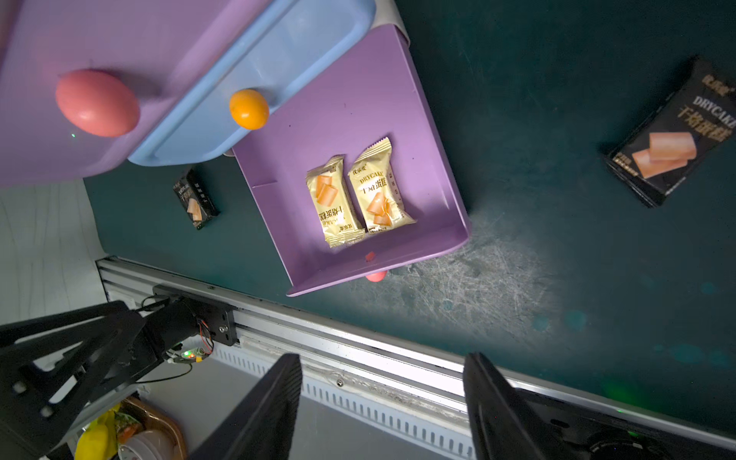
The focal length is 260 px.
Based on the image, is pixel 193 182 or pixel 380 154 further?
pixel 193 182

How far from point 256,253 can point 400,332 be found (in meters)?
0.224

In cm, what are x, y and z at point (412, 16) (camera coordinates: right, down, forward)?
(3.8, -17.3, 22.6)

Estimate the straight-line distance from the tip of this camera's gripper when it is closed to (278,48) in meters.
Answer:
0.151

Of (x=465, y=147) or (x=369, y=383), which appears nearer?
(x=465, y=147)

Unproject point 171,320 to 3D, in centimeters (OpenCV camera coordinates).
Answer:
(-32.3, 14.1, 42.1)

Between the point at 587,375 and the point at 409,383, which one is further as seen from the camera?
the point at 409,383

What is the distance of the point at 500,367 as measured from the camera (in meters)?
0.266

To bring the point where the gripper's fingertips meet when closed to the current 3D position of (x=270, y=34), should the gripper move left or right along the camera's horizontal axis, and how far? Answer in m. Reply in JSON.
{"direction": "left", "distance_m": 0.052}

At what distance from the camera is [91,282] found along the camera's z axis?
22.49 inches

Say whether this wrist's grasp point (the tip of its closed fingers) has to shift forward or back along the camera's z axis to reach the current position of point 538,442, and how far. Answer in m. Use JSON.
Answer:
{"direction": "back", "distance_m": 0.036}

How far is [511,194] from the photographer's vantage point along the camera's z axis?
0.227 meters

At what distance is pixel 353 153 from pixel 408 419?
1.014 feet

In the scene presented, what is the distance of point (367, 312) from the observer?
317mm

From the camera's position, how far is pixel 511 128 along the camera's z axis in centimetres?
21.6

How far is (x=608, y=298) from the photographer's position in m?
0.216

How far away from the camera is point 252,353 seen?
1.380ft

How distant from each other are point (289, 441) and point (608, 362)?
27.9 centimetres

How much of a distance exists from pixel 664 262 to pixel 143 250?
72.5 cm

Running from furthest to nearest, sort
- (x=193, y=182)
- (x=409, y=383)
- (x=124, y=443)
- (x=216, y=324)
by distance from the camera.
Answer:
(x=124, y=443) > (x=216, y=324) > (x=193, y=182) > (x=409, y=383)

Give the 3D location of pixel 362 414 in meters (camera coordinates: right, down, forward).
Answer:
(-0.009, 0.239, 0.353)

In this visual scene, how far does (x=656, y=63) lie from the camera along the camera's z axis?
6.90 inches

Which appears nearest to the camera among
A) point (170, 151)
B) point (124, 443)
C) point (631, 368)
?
point (170, 151)

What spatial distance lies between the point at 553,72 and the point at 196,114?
25.4 centimetres

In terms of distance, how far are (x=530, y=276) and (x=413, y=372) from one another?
0.547 ft

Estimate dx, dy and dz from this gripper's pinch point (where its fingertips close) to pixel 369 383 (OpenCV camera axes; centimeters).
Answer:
(-0.4, 13.7, 24.1)

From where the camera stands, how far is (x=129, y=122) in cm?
11.0
